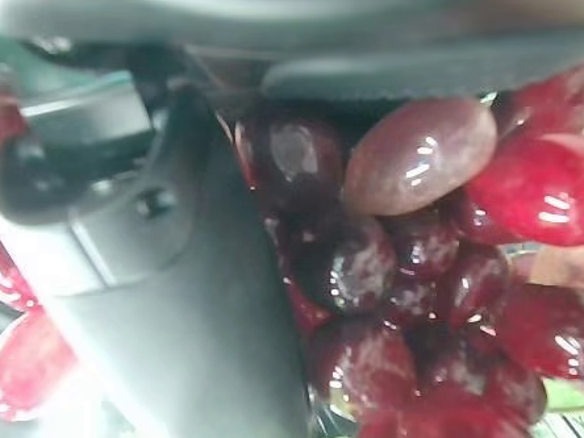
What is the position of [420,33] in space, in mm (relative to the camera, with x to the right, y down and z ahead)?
(14, -21, 46)

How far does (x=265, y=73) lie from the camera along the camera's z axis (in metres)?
0.055

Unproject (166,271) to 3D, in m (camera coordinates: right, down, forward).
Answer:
(-0.017, 0.007, 0.053)

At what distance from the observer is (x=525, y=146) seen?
0.077 m

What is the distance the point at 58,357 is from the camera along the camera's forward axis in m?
0.094

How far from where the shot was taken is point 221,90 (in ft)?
0.206

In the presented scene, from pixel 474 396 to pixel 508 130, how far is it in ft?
0.182

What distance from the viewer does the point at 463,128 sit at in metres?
0.069

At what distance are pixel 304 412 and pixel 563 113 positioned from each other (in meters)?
0.082

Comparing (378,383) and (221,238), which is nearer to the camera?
(221,238)

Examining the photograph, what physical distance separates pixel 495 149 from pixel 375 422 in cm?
6.2

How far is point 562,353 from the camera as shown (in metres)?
0.081

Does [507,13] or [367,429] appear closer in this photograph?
[507,13]

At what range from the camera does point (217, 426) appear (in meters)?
0.070

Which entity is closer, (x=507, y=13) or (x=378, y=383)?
(x=507, y=13)

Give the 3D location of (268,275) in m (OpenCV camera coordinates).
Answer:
(-0.004, 0.009, 0.066)

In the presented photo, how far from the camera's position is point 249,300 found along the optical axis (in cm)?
6.2

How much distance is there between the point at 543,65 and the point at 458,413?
0.061 metres

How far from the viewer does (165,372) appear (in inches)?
2.40
